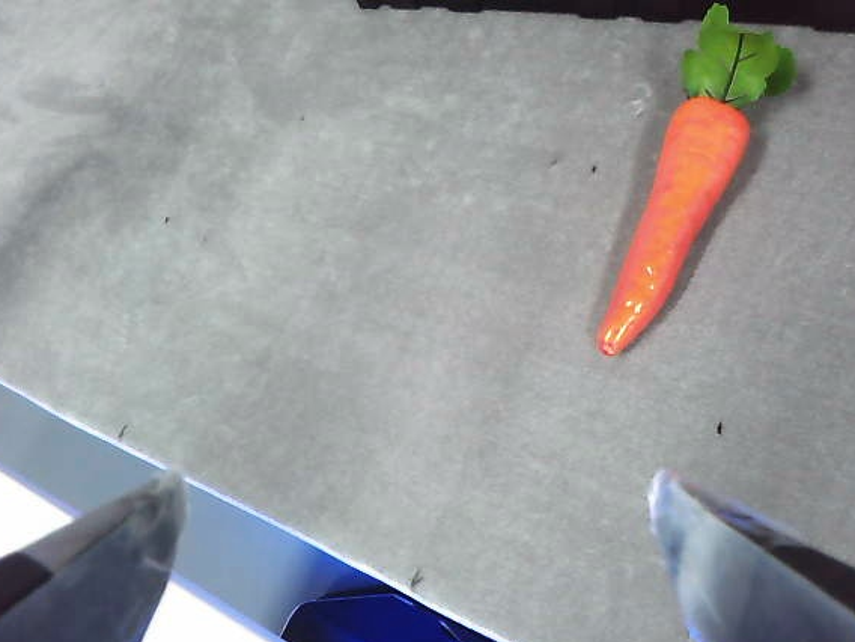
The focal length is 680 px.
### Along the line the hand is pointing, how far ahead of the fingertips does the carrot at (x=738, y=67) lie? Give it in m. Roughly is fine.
0.25

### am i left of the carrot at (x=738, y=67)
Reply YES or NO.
YES

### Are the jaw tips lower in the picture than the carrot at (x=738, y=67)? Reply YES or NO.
YES

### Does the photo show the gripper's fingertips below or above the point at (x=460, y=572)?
above

